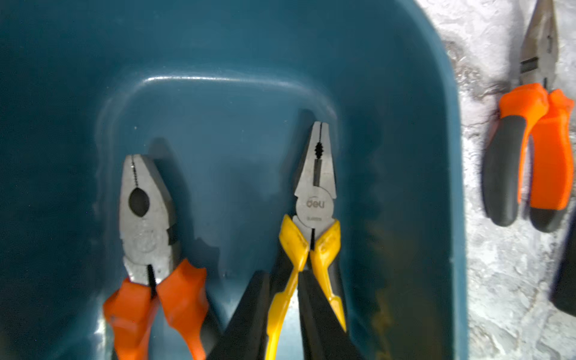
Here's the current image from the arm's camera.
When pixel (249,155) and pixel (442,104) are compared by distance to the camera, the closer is pixel (442,104).
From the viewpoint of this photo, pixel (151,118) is 11.2 centimetres away.
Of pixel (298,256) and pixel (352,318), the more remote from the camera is pixel (352,318).
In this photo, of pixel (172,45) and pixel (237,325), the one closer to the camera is pixel (237,325).
